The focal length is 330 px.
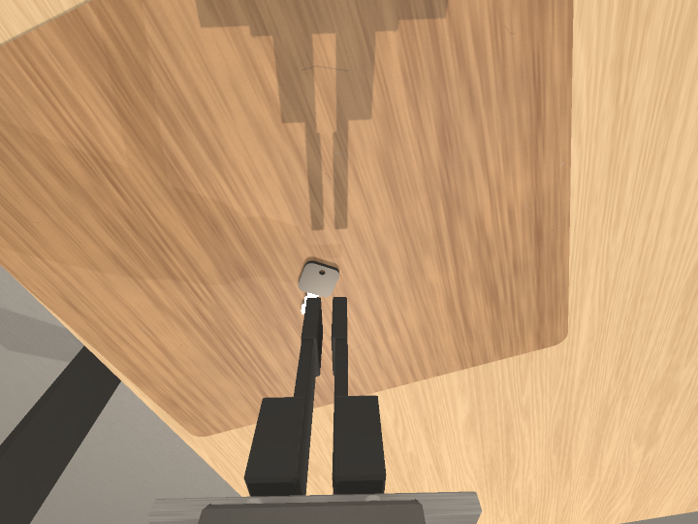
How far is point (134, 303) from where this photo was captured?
8.88 inches

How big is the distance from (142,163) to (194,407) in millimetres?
214

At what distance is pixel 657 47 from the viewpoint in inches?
6.27

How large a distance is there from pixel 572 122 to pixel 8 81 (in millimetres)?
280

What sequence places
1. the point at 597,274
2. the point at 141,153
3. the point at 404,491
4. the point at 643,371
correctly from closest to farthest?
the point at 141,153, the point at 597,274, the point at 643,371, the point at 404,491

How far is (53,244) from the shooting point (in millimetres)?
199

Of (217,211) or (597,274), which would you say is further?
(597,274)

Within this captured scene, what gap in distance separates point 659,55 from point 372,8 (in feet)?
0.469

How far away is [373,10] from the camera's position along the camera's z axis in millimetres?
146

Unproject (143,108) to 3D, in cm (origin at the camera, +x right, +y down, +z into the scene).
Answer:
(-10.1, -7.6, 16.2)

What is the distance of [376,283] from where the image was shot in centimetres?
22.6

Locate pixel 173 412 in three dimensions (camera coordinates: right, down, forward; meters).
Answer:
(-0.156, 0.134, 0.292)

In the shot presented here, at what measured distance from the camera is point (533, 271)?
0.226m

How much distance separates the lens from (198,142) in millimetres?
172

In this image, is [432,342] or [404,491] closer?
[432,342]

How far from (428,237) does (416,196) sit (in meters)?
0.029

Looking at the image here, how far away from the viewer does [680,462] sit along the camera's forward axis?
38.7 cm
